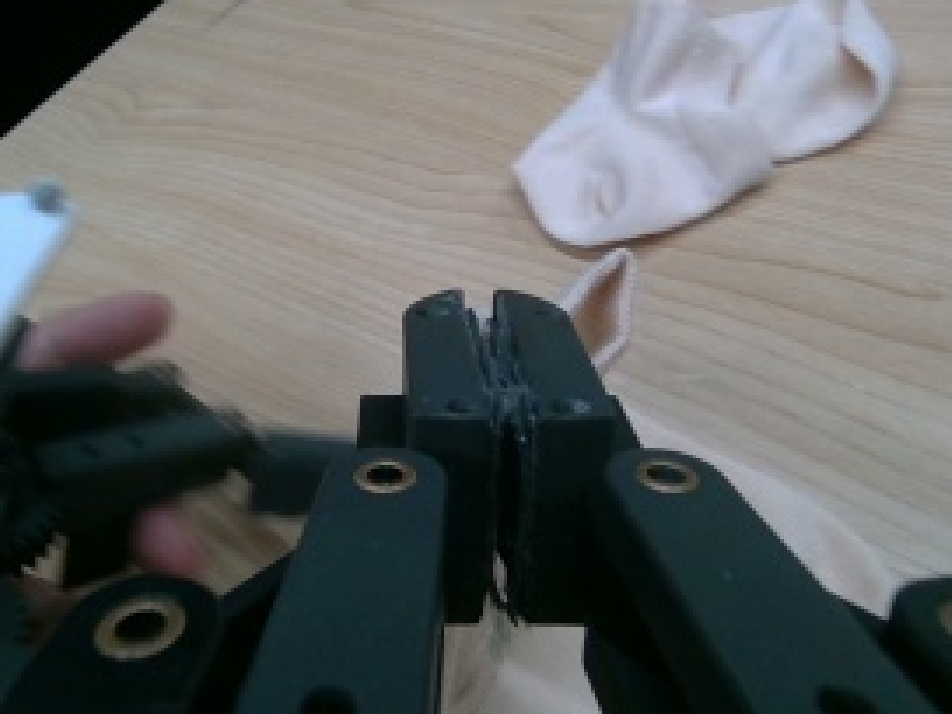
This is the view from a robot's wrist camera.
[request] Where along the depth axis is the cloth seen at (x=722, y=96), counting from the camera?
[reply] 10.2 inches
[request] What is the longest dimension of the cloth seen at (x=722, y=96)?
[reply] 5.4 inches
